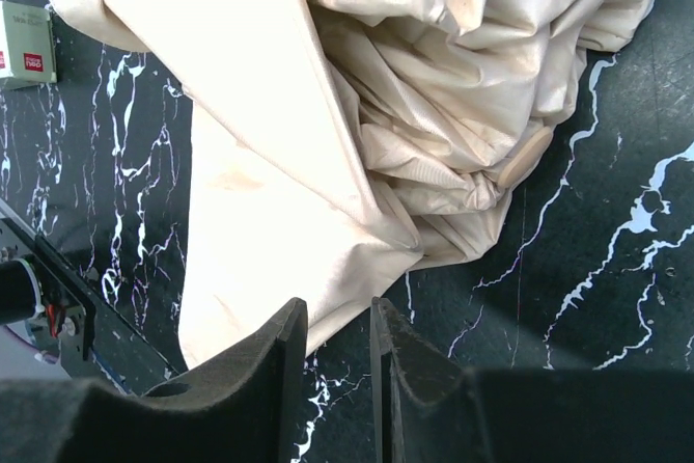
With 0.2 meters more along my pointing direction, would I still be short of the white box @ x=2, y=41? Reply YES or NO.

YES

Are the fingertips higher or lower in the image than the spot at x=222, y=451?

higher

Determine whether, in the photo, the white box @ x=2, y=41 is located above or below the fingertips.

above

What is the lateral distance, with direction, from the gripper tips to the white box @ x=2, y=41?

0.266 meters to the left

